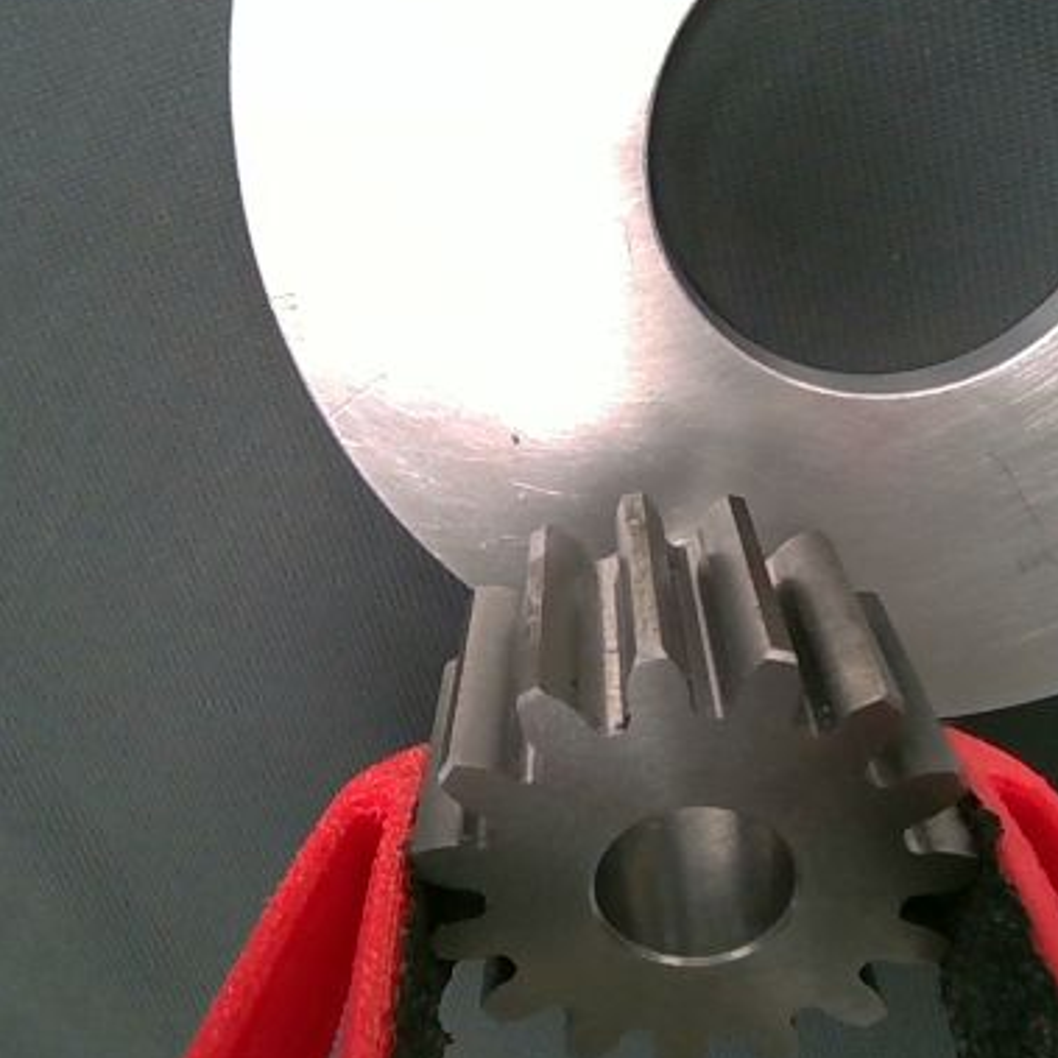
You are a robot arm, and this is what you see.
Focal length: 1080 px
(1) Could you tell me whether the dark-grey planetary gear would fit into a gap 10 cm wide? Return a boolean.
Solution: true
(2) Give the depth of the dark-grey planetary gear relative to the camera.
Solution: 7.6 cm from the camera.
